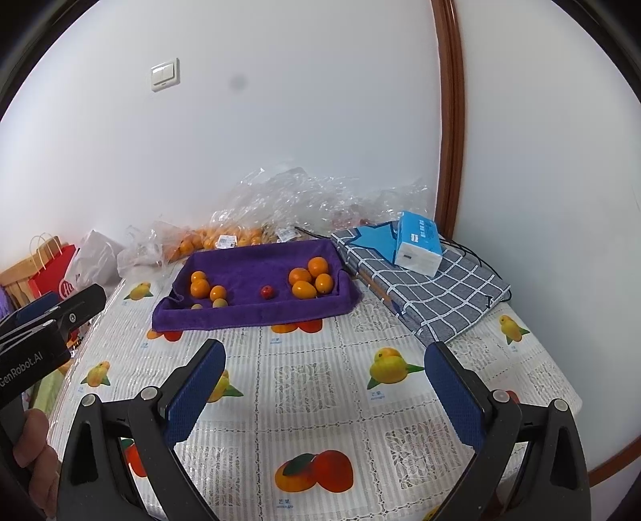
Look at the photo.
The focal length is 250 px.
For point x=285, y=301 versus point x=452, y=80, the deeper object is point x=452, y=80.
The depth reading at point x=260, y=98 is 19.8 inches.
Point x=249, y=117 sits 20.7 inches from the camera.
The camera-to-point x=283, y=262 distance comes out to 20.7 inches.
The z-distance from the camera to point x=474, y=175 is 22.3 inches.
